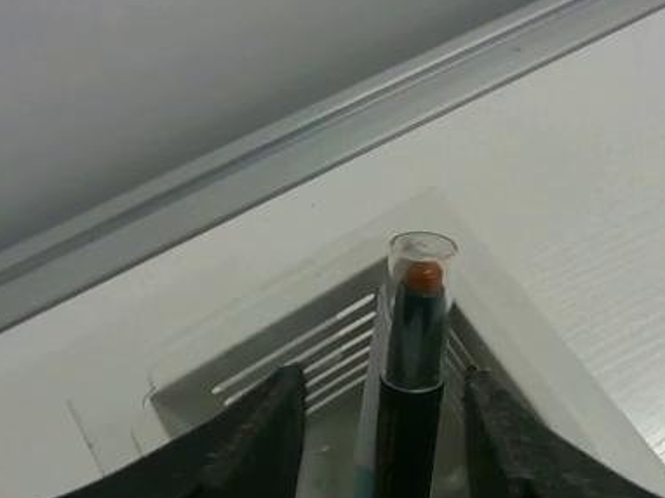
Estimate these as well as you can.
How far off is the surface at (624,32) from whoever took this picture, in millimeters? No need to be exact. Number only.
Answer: 364
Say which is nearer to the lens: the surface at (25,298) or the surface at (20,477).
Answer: surface at (20,477)
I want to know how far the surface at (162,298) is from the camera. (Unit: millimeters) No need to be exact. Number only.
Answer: 323
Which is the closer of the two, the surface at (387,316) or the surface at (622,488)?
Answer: surface at (622,488)
